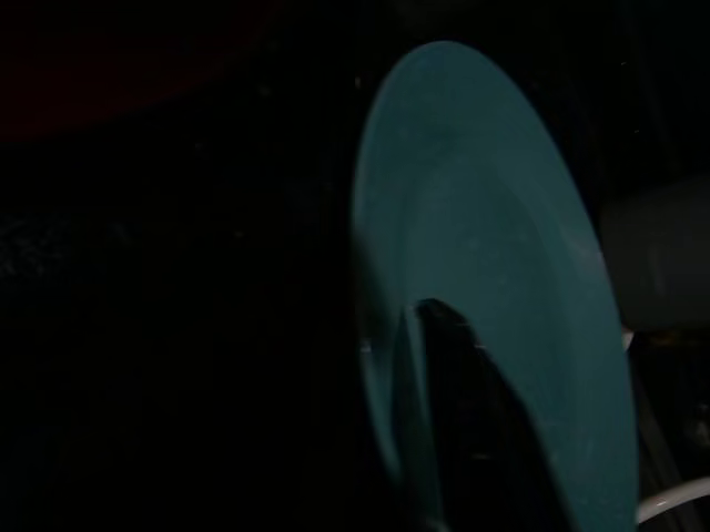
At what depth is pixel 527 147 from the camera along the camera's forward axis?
206 millimetres

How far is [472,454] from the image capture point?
0.070 m

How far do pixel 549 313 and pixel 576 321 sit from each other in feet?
0.066

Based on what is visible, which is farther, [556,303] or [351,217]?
[556,303]

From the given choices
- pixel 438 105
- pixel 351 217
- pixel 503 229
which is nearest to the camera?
pixel 351 217

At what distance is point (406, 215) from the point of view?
0.137 m

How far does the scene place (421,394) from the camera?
9.3cm

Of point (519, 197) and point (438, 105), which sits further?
point (519, 197)

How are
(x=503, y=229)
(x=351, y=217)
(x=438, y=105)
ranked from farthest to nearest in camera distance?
(x=503, y=229)
(x=438, y=105)
(x=351, y=217)

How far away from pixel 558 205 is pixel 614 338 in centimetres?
7.2

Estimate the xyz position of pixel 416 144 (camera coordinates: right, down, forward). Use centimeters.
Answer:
(1.9, -3.8, 14.4)

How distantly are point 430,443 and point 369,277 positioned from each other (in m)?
0.037

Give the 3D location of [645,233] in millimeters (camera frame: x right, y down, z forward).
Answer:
(207, -22, 320)

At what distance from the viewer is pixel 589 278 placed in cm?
22.7

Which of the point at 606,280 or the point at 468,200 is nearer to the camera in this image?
the point at 468,200

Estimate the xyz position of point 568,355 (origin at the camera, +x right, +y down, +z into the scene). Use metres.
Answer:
(0.099, 0.043, 0.210)

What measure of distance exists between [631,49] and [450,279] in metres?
0.334

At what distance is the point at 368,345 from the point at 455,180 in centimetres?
10.0

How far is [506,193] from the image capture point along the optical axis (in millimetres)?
202

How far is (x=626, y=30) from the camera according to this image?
0.358 metres

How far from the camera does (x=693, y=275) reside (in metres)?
0.295

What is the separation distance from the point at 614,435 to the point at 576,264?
8.1 centimetres

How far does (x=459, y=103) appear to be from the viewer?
0.165 metres
